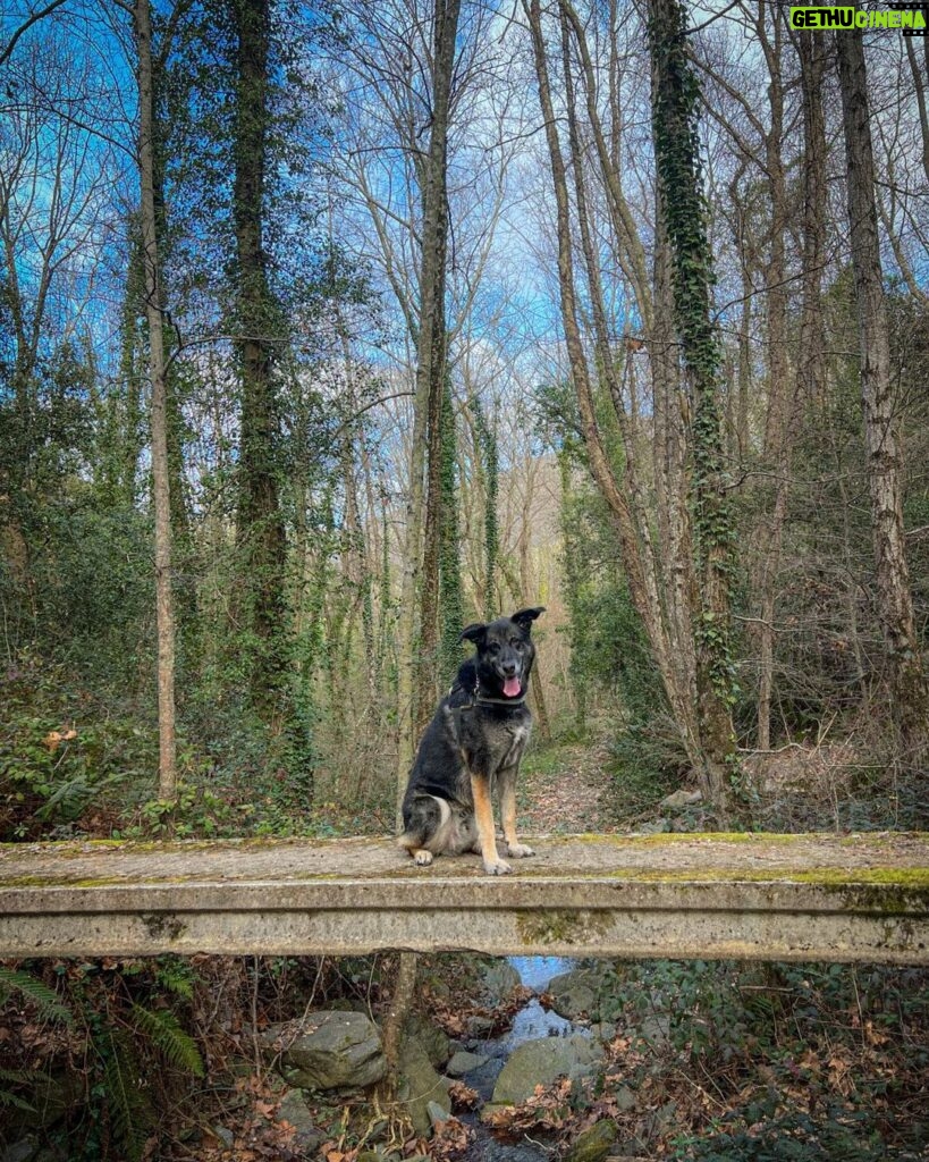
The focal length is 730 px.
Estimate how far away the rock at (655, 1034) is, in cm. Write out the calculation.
Edge pixels: (655, 1015), (655, 1049)
True span ≈ 27.0 cm
Span in pixels = 1049 - 1015 = 34 px
Depth = focal length * true span / span in pixels = 730 * 27.0 / 34 = 579.7 cm
